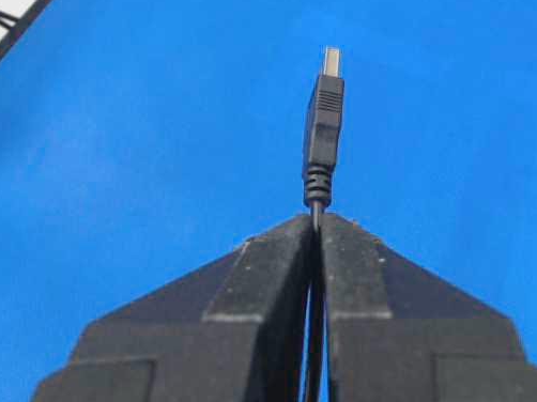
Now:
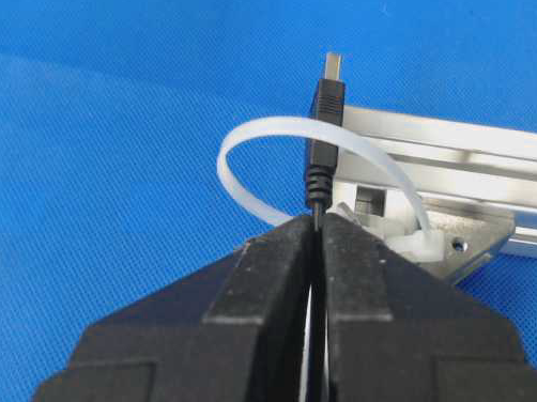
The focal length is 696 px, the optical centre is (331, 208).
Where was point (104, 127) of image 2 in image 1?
[483, 28]
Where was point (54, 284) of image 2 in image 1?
[452, 123]
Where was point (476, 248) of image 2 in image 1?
out of view
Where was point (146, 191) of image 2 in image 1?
[513, 77]
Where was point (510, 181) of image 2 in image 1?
out of view
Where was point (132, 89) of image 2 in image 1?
[502, 5]
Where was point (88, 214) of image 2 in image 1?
[474, 83]
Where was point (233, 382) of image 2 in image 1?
on the gripper
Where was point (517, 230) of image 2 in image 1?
out of view
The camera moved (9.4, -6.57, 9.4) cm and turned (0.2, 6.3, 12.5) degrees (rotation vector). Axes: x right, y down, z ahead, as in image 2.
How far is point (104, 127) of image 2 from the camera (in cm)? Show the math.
Same point in image 1: (483, 28)
Lens distortion: small
With the camera's turn undone = (483, 28) rotated by (-0.2, -6.3, -12.5) degrees = (364, 13)
Disparity in x = 364 - 104 = 260 px
Pixels from centre = 364 - 331 = 33 px
Depth = (focal length * move right - pixels from centre * move ahead) / disparity = (696 * 9.4 - 33 * 9.4) / 260 = (6542.4 - 310.2) / 260 = 6232.2 / 260 = 24.0 cm
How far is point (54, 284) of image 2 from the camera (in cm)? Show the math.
Same point in image 1: (452, 123)
Lens distortion: small
With the camera's turn undone = (452, 123) rotated by (-0.2, -6.3, -12.5) degrees = (354, 111)
Disparity in x = 354 - 54 = 300 px
Pixels from centre = 354 - 331 = 23 px
Depth = (focal length * move right - pixels from centre * move ahead) / disparity = (696 * 9.4 - 23 * 9.4) / 300 = (6542.4 - 216.2) / 300 = 6326.2 / 300 = 21.1 cm
